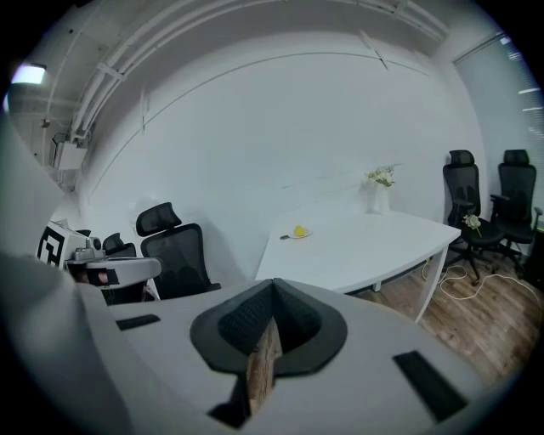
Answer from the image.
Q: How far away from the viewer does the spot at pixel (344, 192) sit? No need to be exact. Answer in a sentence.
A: I'd say 0.83 meters.
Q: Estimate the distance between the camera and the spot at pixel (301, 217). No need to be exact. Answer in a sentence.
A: It's 0.90 meters away.
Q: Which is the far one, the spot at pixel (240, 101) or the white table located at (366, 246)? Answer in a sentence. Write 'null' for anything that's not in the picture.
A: The spot at pixel (240, 101) is farther.
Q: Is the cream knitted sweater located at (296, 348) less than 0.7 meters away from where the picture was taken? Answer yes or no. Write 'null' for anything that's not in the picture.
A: null
